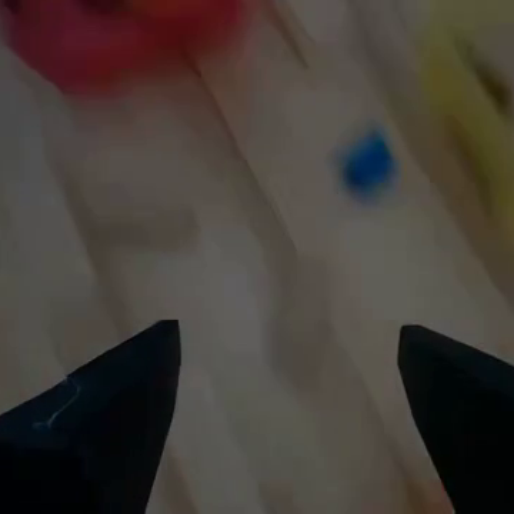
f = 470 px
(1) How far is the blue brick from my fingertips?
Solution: roughly 227 millimeters
